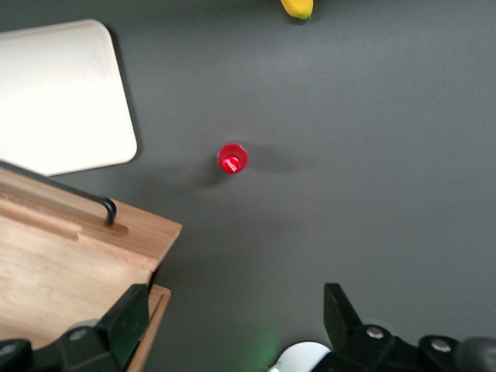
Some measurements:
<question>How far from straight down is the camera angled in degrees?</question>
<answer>12</answer>
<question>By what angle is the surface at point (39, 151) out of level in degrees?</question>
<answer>0</answer>
